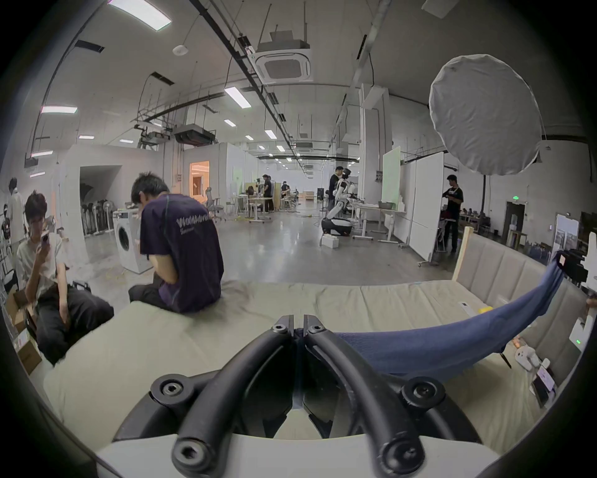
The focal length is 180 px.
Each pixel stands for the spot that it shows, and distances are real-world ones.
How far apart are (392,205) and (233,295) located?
12.158 feet

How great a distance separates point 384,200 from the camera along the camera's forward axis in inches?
157.93

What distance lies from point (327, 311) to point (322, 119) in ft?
24.747

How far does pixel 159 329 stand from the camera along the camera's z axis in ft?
1.669

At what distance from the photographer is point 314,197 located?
6552mm

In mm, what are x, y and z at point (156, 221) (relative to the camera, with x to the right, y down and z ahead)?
(-510, -65, 501)

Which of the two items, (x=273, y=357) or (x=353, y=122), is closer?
(x=273, y=357)

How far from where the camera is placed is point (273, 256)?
2.752 metres

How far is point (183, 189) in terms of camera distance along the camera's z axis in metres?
6.231

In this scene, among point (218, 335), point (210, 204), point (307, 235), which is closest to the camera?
point (218, 335)

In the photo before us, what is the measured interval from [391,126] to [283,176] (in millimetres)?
4661

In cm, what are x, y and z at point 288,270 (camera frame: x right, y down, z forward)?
(-13.5, 40.0, 227.4)

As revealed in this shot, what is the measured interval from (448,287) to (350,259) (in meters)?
1.812

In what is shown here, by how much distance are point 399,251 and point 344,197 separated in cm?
166.4

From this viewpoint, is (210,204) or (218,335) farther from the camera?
(210,204)

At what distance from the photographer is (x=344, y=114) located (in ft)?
18.002

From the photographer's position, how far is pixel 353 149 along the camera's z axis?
626.9 centimetres

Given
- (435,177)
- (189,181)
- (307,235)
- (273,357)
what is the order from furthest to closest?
(189,181)
(307,235)
(435,177)
(273,357)

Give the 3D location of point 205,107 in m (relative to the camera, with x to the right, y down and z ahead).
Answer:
(-3.483, -4.921, 4.801)

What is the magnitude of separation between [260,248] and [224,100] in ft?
18.759

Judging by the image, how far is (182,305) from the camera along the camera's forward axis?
0.616m

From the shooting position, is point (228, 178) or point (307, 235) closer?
point (307, 235)

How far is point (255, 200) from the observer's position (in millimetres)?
5621
